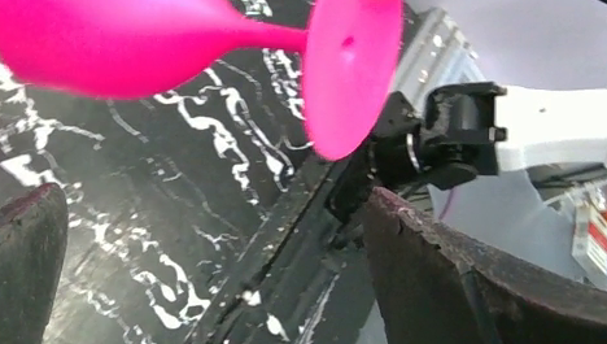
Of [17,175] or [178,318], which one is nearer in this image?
[17,175]

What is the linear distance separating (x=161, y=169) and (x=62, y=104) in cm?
9.6

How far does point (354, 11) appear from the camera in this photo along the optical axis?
19.0 centimetres

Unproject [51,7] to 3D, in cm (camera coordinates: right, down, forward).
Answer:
(-10.4, -6.8, 21.5)

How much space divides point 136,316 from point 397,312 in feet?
1.100

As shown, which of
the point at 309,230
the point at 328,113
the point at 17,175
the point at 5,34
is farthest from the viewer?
the point at 309,230

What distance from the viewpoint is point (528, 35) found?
0.786 metres

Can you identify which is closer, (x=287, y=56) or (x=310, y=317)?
(x=310, y=317)

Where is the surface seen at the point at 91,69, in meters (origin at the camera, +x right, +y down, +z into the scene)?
(-0.088, -0.042, 0.222)

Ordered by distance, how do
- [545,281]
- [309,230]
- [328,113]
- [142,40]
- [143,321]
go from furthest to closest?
[309,230], [143,321], [142,40], [328,113], [545,281]

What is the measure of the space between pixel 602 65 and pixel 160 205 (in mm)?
619

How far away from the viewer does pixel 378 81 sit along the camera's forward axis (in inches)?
8.60

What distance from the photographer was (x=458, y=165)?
536 mm

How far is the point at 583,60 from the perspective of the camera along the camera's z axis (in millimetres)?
781

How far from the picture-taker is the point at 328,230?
574 millimetres

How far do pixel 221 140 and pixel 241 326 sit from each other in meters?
0.161

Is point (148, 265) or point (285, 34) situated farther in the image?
point (148, 265)

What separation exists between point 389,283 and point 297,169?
0.434m

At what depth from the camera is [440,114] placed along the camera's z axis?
542 mm

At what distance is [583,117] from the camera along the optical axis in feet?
1.640

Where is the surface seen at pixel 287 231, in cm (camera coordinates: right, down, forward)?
(-1.7, 5.5, 53.8)

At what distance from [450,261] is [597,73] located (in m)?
0.789

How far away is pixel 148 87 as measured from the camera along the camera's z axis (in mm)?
229
